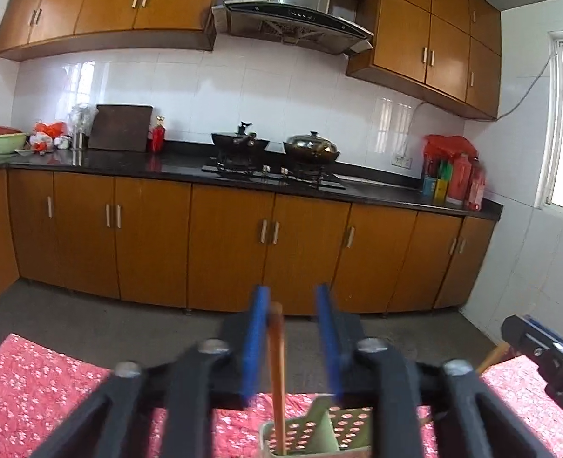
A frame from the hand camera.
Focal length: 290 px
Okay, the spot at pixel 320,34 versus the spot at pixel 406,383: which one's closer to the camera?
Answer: The spot at pixel 406,383.
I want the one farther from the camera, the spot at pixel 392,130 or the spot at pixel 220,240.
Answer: The spot at pixel 392,130.
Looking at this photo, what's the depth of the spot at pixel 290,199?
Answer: 1.32 meters.
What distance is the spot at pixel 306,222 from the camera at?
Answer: 1.37 meters.
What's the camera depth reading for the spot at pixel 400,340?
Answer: 1.51 meters.
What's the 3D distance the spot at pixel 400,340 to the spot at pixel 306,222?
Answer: 0.92 meters.
